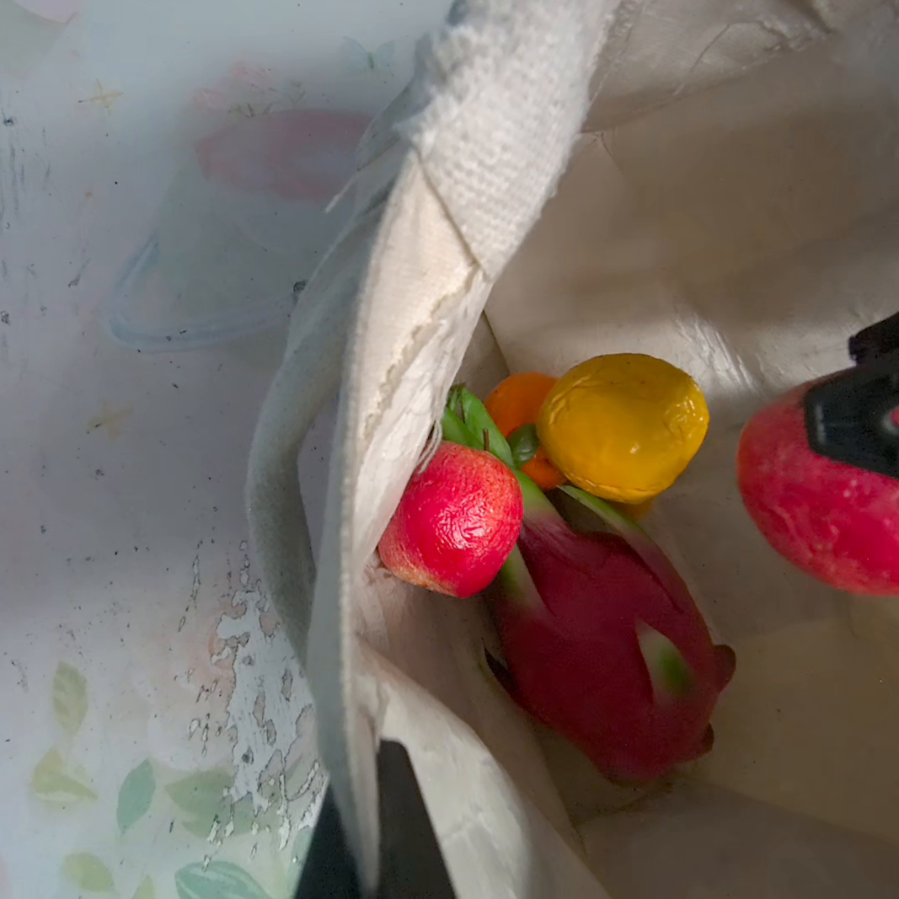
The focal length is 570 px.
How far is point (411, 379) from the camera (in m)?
0.099
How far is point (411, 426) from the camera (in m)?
0.109
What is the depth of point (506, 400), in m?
0.260
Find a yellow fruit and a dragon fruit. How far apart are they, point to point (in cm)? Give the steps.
Yellow fruit: pixel (622, 426), depth ≈ 21.5 cm
Dragon fruit: pixel (617, 669), depth ≈ 20.4 cm
Difference across the image ≈ 8.1 cm
Depth difference = 21.5 - 20.4 = 1.1 cm
Total distance = √(difference across the image² + depth difference²) = √(8.1² + 1.1²) = 8.2 cm
